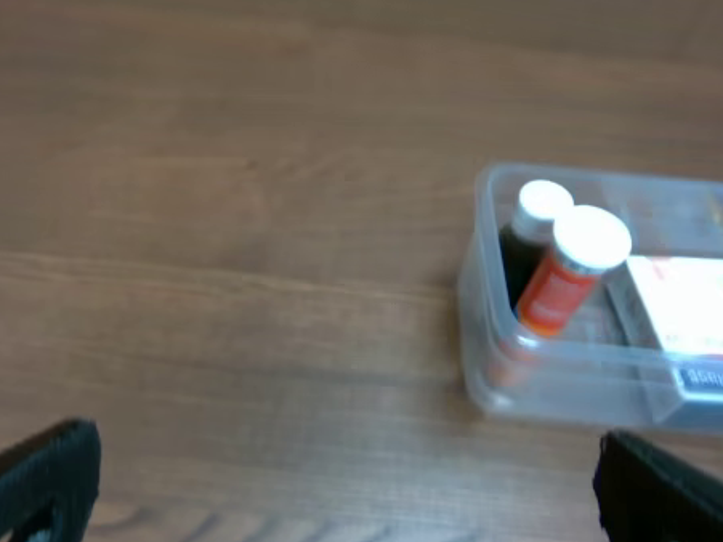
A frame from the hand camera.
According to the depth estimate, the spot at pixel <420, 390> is 332 mm from the camera.
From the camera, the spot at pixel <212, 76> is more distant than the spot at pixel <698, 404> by 216 mm.
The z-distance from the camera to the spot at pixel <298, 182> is 436 mm.
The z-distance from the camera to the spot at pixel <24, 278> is 352 mm.
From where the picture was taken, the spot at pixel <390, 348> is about 348 mm away.
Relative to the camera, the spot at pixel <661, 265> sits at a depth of 361 mm.
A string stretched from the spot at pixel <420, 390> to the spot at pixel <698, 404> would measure 158 mm.
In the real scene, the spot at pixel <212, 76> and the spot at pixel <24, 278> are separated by 273 mm, point to point.
